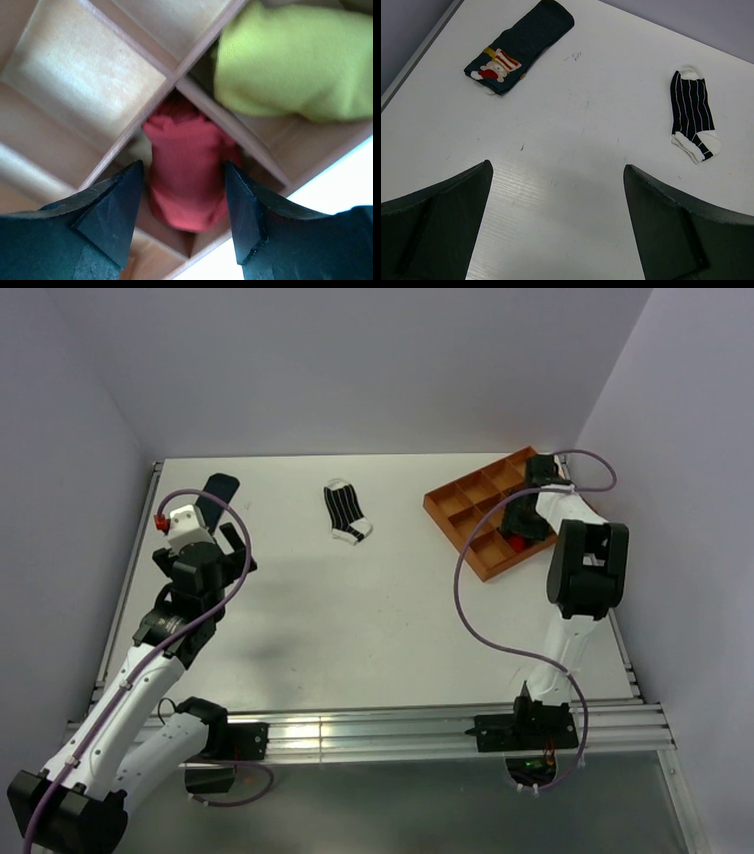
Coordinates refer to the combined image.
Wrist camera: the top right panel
Question: Estimate the distance that separates the striped sock @ (692, 114) and the table @ (573, 192).
Answer: 28.3 centimetres

Question: what depth is the navy sock @ (518, 50) at
Answer: 41.7 centimetres

Question: Depth of the striped sock @ (692, 114) from the viewer?
Answer: 44.0 centimetres

Question: How long is the striped sock @ (692, 114)?
Answer: 18.8 centimetres

